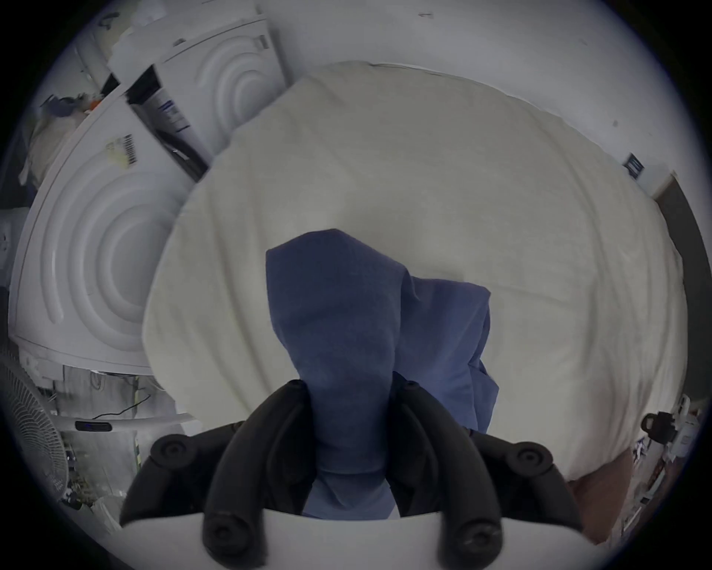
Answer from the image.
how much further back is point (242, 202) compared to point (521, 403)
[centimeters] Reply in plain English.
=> Close to 12.2 centimeters.
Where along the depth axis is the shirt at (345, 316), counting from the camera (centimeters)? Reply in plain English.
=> Around 8.6 centimeters.
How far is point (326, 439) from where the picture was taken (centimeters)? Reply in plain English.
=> The depth is 7.6 centimeters.
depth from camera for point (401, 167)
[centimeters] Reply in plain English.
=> 28.5 centimeters or so.
